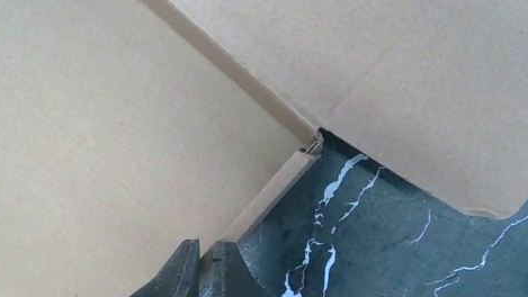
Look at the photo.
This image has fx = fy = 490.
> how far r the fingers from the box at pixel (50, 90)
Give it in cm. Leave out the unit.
12.1
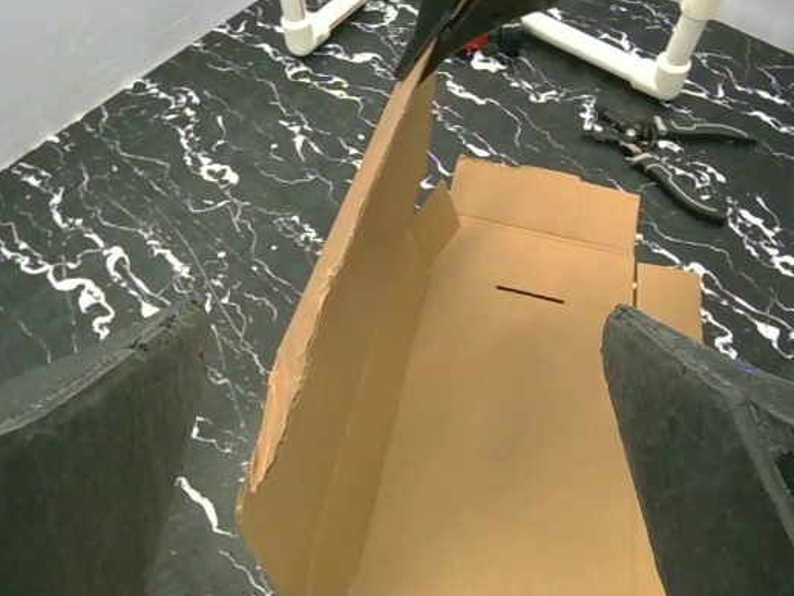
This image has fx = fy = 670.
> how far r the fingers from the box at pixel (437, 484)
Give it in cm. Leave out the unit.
37.6
